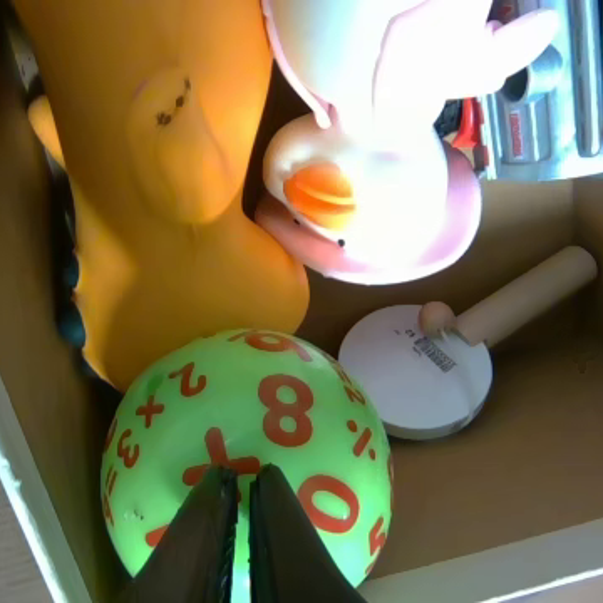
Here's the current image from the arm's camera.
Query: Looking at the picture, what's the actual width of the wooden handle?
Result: 1.4 cm
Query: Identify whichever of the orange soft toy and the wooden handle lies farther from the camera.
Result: the wooden handle
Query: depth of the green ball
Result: 10.1 cm
